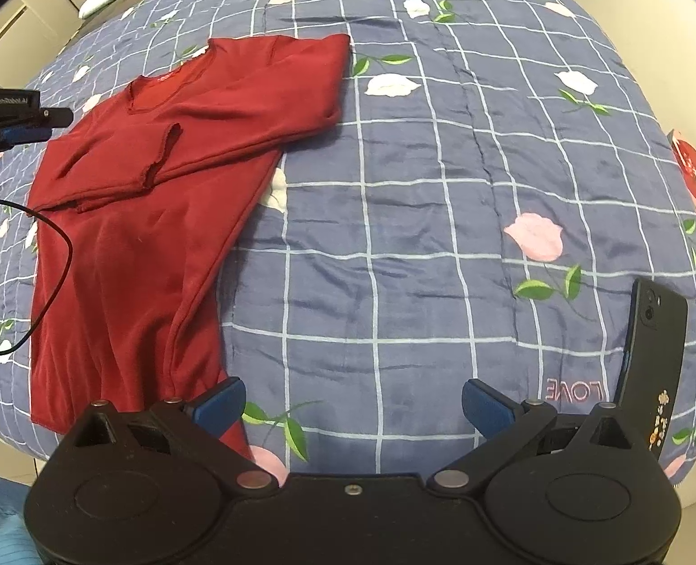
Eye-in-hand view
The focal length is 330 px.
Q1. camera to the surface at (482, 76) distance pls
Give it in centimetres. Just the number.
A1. 29.2

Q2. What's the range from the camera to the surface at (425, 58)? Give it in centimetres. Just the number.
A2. 30.5

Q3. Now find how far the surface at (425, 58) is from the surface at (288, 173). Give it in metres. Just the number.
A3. 0.206

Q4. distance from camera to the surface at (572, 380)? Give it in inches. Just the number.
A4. 8.3

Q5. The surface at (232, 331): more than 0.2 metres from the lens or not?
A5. Yes.

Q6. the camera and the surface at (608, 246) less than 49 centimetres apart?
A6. Yes.

